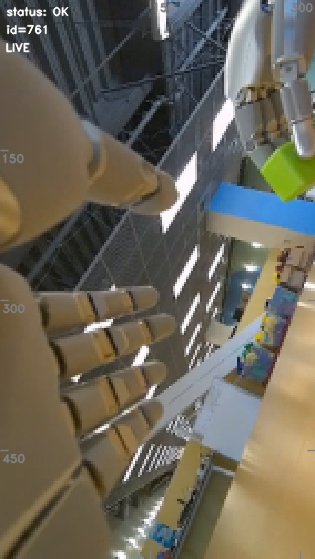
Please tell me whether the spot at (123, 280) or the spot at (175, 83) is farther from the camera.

spot at (175, 83)

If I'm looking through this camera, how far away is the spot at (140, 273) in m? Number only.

4.18

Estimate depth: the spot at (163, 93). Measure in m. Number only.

4.75

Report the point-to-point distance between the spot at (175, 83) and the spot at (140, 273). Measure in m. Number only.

2.89

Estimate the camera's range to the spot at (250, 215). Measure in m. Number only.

5.94

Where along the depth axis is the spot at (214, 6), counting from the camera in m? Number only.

4.59

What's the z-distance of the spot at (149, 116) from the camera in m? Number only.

4.33

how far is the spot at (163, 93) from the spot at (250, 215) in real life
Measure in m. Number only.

2.52

